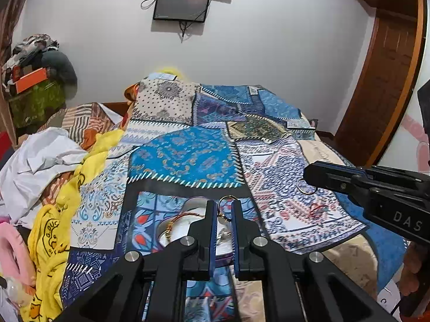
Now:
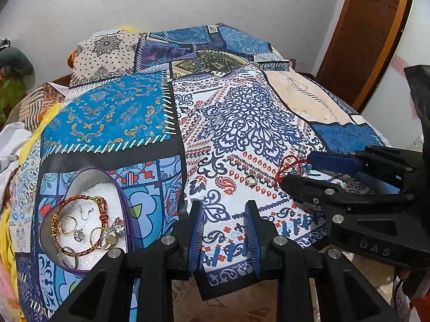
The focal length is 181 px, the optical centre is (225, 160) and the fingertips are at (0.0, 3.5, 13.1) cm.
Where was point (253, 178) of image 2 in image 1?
[297, 213]
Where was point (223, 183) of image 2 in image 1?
[283, 214]
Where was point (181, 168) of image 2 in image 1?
[253, 206]
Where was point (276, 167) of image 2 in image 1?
[309, 208]
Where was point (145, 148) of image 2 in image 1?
[224, 190]
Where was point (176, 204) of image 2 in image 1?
[258, 223]
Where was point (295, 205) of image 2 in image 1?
[319, 228]
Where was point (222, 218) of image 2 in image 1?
[284, 231]
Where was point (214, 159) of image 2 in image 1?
[278, 202]
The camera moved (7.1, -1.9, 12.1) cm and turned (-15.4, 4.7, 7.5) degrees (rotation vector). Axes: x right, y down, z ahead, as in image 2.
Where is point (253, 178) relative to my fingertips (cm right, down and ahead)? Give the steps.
In image 1: (297, 213)
Lens distortion: too large to triangulate
Depth by eye: about 15.0 cm
Right of the camera = (x - centre x) * depth / focal length = (253 - 225) * 15.0 / 181 = 2.3 cm
Down from the camera = (y - centre y) * depth / focal length = (178 - 160) * 15.0 / 181 = 1.5 cm
Offset = (right, down, depth) - fingertips = (2.3, 1.5, 15.0) - (0.0, 3.5, 13.1) = (2.3, -2.0, 1.9) cm
Would the fingertips close on that exact spot? no
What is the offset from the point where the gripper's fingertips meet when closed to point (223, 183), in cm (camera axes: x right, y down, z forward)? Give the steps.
In image 1: (283, 214)
Lens distortion: too large to triangulate
Depth by eye: about 14.3 cm
Right of the camera = (x - centre x) * depth / focal length = (223 - 225) * 14.3 / 181 = -0.2 cm
Down from the camera = (y - centre y) * depth / focal length = (183 - 160) * 14.3 / 181 = 1.8 cm
Offset = (right, down, depth) - fingertips = (-0.2, 1.8, 14.3) - (0.0, 3.5, 13.1) = (-0.2, -1.7, 1.2) cm
Would the fingertips close on that exact spot? no
